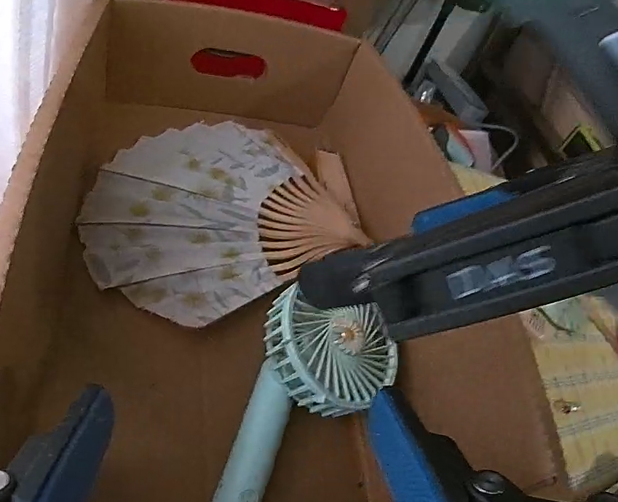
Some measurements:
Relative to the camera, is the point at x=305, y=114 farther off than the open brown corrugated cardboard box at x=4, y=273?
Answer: yes
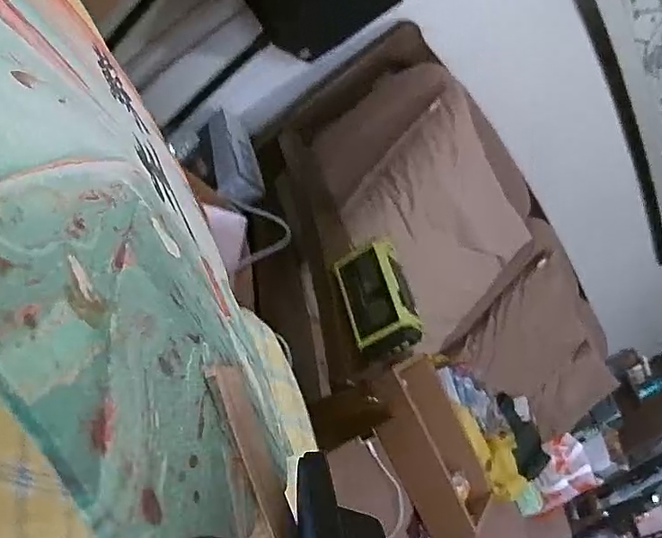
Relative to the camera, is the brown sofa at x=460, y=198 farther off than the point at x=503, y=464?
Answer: no
